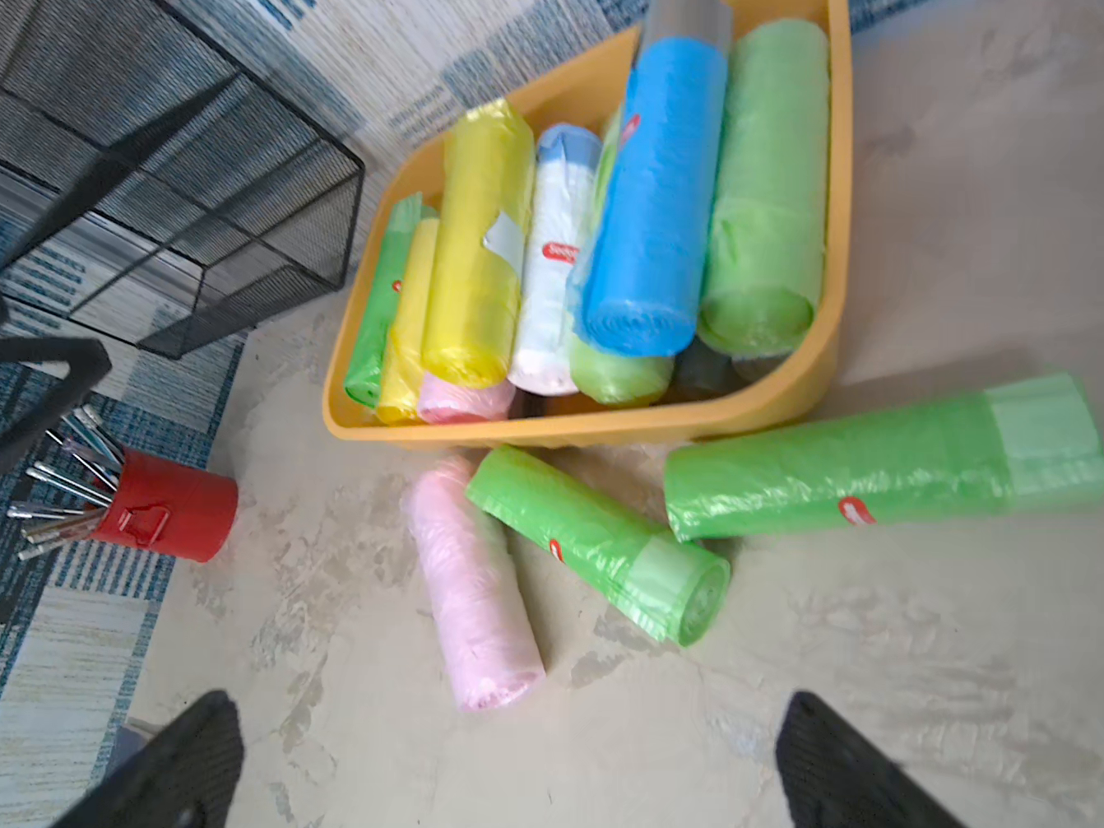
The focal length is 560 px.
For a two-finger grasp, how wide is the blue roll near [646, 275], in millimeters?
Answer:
41 mm
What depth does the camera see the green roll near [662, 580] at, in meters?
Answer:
0.252 m
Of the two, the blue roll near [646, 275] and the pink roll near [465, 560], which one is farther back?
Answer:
the pink roll
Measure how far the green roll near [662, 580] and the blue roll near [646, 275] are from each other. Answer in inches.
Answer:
5.0 in
